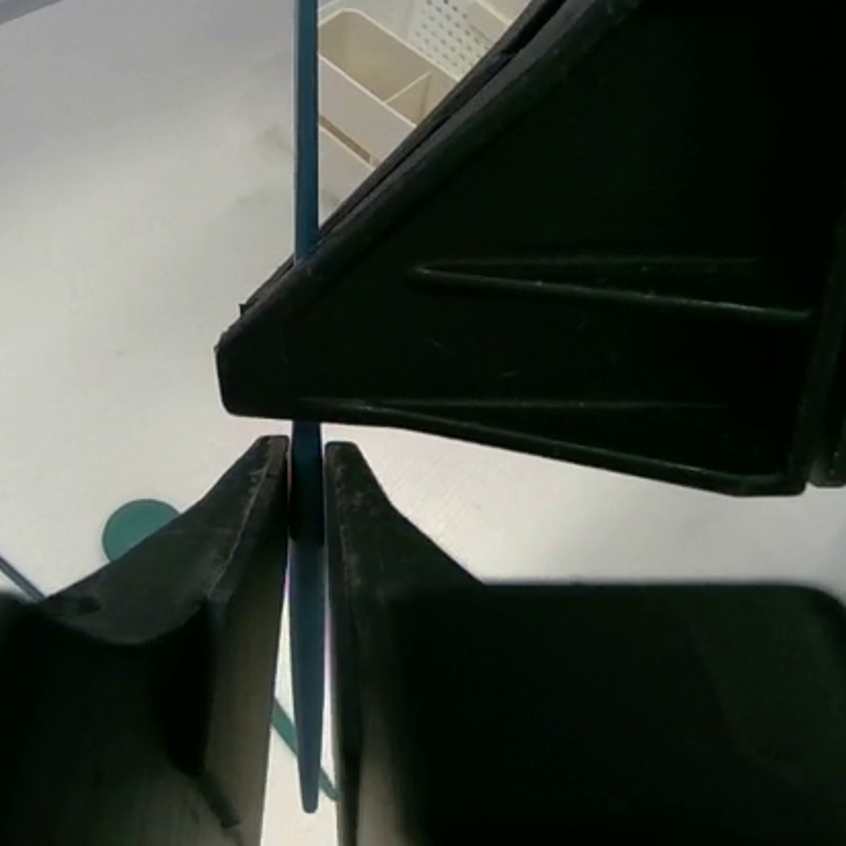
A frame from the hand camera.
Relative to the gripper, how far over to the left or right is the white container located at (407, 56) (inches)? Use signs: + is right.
+1.7
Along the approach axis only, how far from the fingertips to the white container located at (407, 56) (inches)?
12.8
